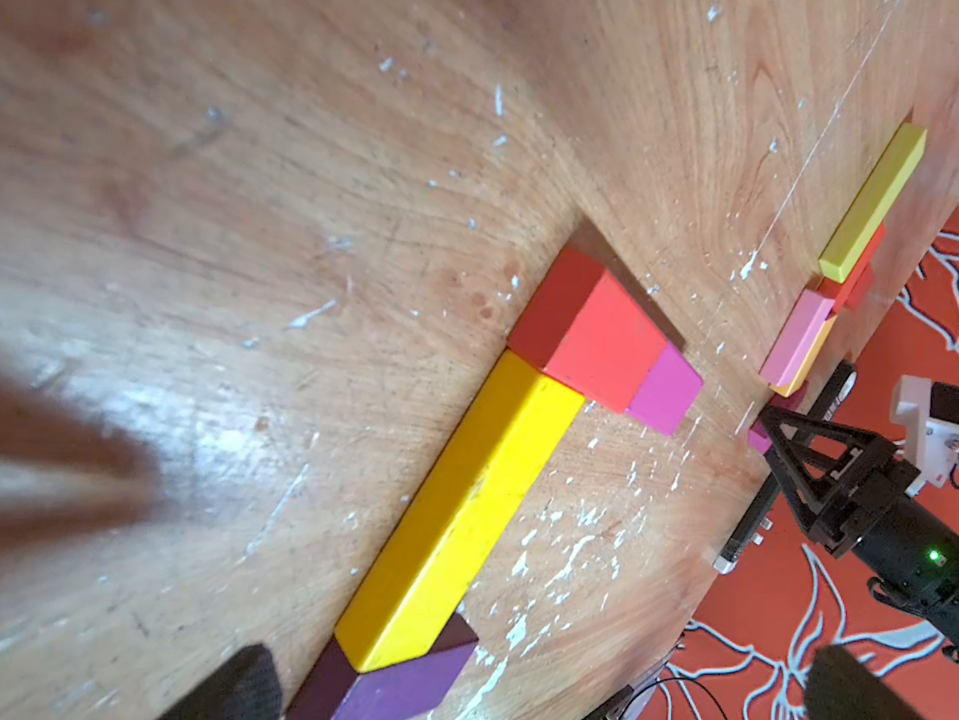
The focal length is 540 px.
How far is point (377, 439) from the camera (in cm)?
12.8
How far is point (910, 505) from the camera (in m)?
0.38
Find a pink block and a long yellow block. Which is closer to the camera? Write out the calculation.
Pink block: pixel (672, 385), depth ≈ 21.0 cm
Long yellow block: pixel (522, 412), depth ≈ 14.2 cm
Compare the depths: 14.2 < 21.0
Closer to the camera: long yellow block
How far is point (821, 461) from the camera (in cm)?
42.0
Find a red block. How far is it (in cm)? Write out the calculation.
Position in the image: (587, 335)
Edges: (560, 382), (621, 286)
Apparent span = √((621 - 560)² + (382 - 286)²) = 114 px
Physical span ≈ 2.9 cm
Distance from the camera = focal length · physical span / apparent span = 540 · 2.9 / 114 = 13.7 cm
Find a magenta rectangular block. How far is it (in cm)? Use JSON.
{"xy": [350, 705], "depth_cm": 15.0}
